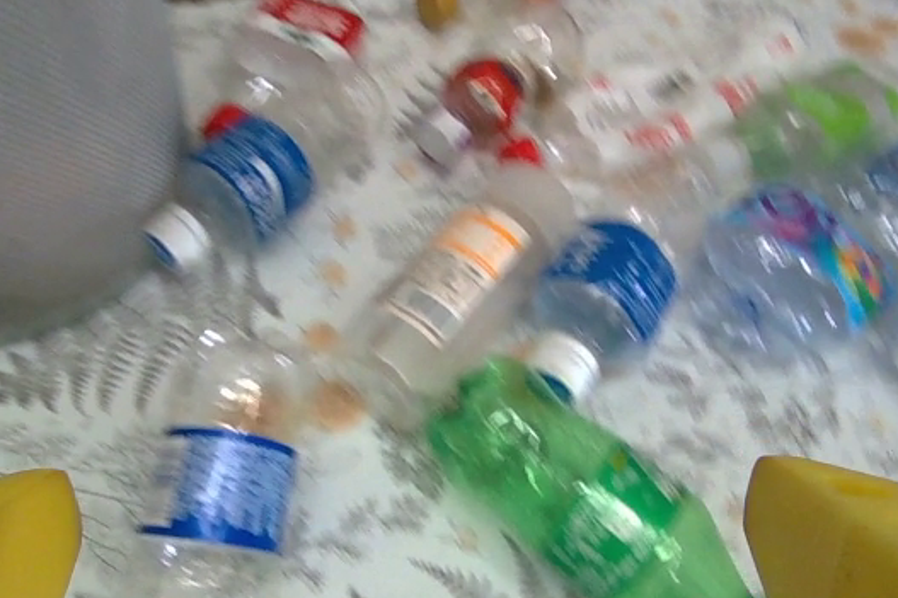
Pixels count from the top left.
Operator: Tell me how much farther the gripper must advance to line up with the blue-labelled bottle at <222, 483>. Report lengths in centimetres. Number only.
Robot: 11.8
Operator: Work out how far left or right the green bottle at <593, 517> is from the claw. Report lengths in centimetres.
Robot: 7.3 right
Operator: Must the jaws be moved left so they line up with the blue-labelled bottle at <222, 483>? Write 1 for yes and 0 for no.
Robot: 1
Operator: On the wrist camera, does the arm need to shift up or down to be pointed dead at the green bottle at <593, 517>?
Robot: down
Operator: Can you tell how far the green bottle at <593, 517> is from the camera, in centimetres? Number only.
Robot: 24.9
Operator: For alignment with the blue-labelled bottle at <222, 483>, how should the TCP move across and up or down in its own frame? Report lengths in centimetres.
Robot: 6.7 left, then 11.6 down
